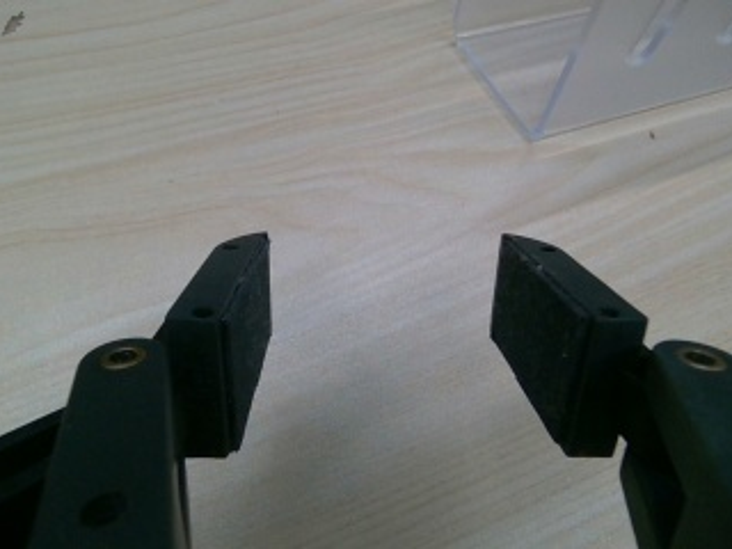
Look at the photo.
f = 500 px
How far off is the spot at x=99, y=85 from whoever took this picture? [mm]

Roughly 186 mm.

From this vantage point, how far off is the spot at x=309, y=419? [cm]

Roughly 12.6 cm.

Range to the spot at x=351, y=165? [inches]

Roughly 6.8 in.

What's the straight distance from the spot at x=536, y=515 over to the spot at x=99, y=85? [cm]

Roughly 20.4 cm.

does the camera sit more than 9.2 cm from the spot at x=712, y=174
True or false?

True.

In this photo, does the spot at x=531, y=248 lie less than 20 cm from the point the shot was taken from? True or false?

True.

